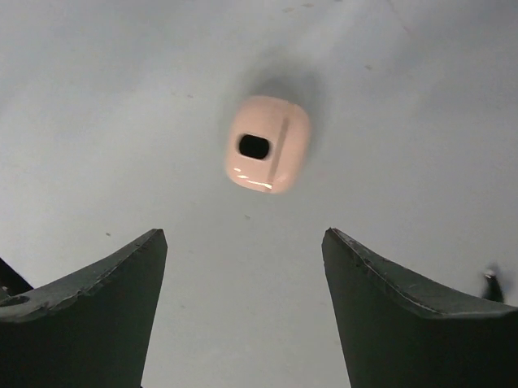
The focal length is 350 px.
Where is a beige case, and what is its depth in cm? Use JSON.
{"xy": [272, 128], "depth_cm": 18.7}
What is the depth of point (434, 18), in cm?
18.3
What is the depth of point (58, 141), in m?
0.227
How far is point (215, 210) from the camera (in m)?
0.232
